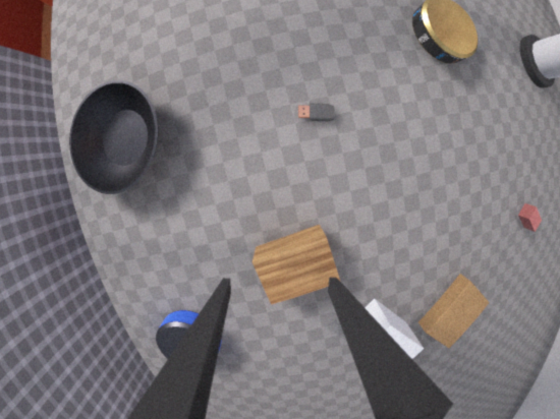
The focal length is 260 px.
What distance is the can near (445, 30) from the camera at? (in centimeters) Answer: About 20.4 cm
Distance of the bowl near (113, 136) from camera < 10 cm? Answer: No
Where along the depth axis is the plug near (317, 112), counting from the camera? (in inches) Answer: About 9.9 in
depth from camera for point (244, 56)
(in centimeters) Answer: About 24.6 cm
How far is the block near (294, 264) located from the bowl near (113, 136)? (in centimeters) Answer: About 25.4 cm
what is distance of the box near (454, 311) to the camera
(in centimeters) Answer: About 28.5 cm
